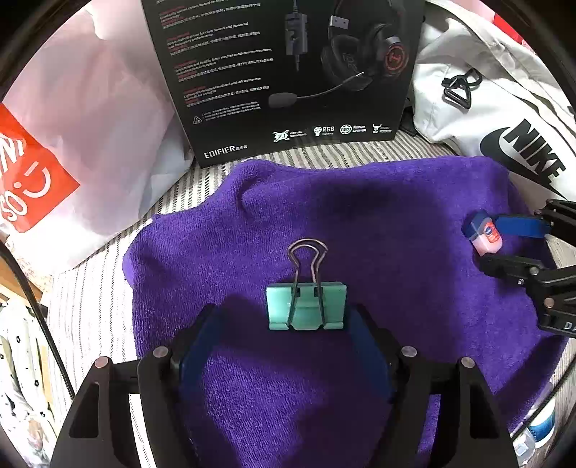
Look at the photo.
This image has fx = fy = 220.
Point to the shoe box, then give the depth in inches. This image doesn't seem to have a shoe box in it.
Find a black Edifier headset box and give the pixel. (280, 72)
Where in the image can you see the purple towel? (360, 216)
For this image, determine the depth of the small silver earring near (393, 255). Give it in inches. I'd need a view that shows the small silver earring, and this one doesn't.
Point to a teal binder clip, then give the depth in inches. (306, 306), 4.4 inches
